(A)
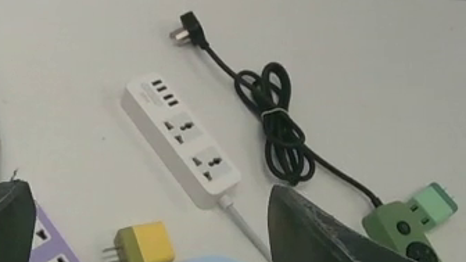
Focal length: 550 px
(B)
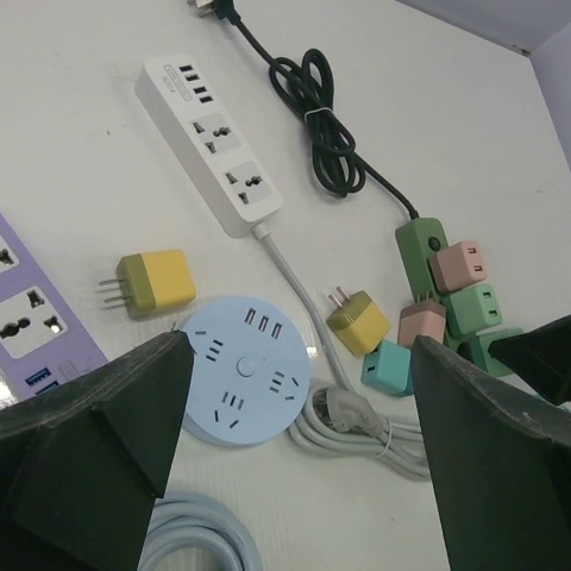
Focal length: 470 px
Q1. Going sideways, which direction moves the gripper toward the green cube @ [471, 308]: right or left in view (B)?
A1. right

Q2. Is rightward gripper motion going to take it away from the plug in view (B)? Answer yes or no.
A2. no

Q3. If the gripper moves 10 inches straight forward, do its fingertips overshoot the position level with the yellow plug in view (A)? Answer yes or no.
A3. yes

